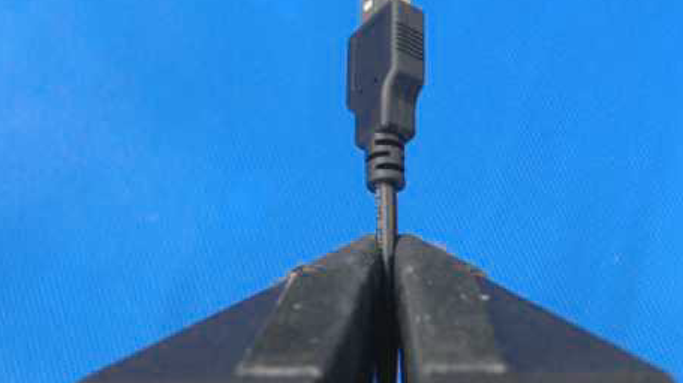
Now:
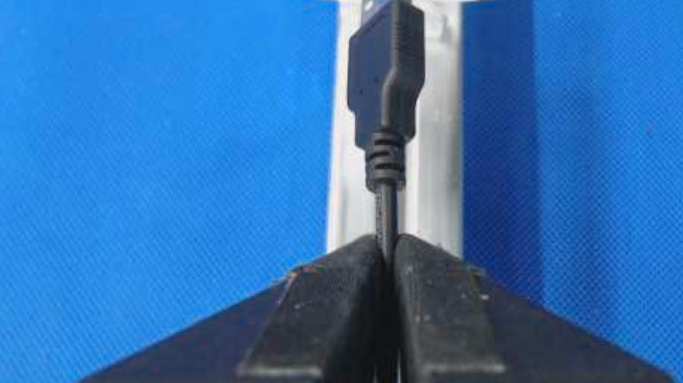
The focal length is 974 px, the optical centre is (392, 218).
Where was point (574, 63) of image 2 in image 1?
out of view
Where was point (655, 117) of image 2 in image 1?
out of view
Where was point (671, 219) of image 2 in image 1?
out of view
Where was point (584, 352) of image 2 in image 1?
on the gripper
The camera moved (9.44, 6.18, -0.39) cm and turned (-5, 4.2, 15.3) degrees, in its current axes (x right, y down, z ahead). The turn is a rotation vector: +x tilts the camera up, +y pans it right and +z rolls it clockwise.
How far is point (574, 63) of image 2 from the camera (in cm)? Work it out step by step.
Match in image 1: out of view, so can't triangulate
Depth by eye ≈ 26.2 cm
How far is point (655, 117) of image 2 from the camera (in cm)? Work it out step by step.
Match in image 1: out of view, so can't triangulate
Depth by eye ≈ 25.7 cm
